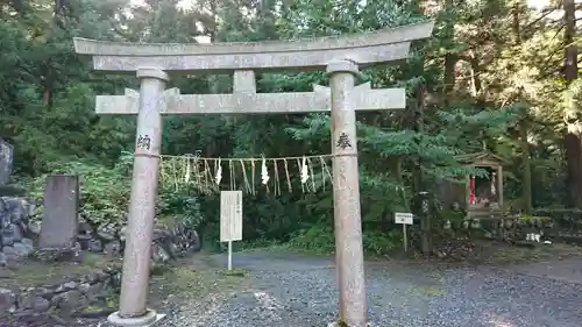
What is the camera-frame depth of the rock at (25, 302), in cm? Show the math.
Opposite edges: (16, 302), (32, 302)
Real size across the view ≈ 19.6 cm
Apparent size = 32 − 16 = 16 px
Focal length ≈ 420 px
Distance from the camera = focal length × real size ÷ apparent size = 420 × 19.6 ÷ 16 = 514.5 cm
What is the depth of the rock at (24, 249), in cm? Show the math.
Opposite edges: (13, 248), (33, 248)
Real size across the view ≈ 30.1 cm
Apparent size = 33 − 13 = 20 px
Distance from the camera = focal length × real size ÷ apparent size = 420 × 30.1 ÷ 20 = 632.1 cm
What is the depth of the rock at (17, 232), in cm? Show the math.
Opposite edges: (15, 224), (15, 241)
Real size across the view ≈ 27.7 cm
Apparent size = 241 − 224 = 17 px
Distance from the camera = focal length × real size ÷ apparent size = 420 × 27.7 ÷ 17 = 684.4 cm
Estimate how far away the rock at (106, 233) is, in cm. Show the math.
Opposite edges: (97, 231), (116, 231)
Real size across the view ≈ 35.5 cm
Apparent size = 116 − 97 = 19 px
Distance from the camera = focal length × real size ÷ apparent size = 420 × 35.5 ÷ 19 = 784.7 cm
